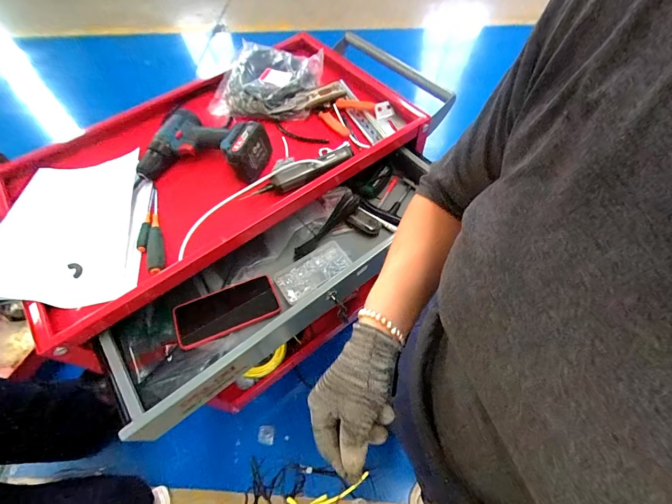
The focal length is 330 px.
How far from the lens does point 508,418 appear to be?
175 mm

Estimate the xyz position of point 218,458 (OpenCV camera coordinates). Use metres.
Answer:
(-0.412, 0.724, 1.163)

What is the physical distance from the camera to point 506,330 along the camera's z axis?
0.178m

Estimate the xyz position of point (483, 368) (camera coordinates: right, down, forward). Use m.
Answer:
(0.084, 0.066, 0.188)

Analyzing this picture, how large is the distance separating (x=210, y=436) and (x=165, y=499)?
22.2cm

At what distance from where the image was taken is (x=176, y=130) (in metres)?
0.636

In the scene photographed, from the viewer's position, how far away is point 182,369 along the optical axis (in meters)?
0.491

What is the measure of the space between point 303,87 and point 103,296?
2.268 feet

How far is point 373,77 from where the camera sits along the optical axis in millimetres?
1093

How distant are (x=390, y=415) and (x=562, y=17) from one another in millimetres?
321

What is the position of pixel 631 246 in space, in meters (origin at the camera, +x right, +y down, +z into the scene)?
(0.124, -0.002, 0.140)

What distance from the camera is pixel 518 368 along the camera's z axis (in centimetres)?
17.0

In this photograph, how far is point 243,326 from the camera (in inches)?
21.36

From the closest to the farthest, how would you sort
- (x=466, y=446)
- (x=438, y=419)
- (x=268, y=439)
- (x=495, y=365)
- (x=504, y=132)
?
1. (x=495, y=365)
2. (x=504, y=132)
3. (x=466, y=446)
4. (x=438, y=419)
5. (x=268, y=439)

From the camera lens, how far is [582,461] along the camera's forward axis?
14.2 centimetres

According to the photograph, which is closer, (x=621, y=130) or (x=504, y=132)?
(x=621, y=130)

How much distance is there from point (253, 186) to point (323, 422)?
41.4 centimetres

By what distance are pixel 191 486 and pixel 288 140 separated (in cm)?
119.0

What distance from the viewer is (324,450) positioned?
1.010 feet

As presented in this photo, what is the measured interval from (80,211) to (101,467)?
1.012m

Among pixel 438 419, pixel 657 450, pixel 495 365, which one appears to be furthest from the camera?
pixel 438 419

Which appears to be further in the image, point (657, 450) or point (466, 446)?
point (466, 446)

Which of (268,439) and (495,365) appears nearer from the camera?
(495,365)
